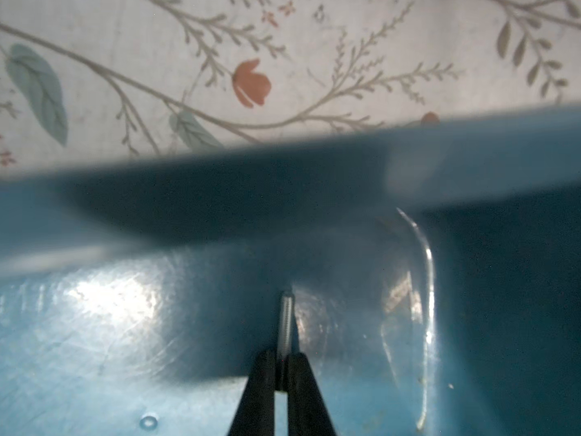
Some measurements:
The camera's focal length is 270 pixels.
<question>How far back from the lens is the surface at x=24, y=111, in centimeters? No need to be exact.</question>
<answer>7</answer>
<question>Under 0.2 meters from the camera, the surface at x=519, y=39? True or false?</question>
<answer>True</answer>
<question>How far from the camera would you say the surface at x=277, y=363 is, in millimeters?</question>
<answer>96</answer>
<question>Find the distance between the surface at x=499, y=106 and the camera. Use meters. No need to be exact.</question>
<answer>0.09</answer>
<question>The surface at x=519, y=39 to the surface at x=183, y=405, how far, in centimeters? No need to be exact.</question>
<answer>16</answer>
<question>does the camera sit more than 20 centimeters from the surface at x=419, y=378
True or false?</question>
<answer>False</answer>
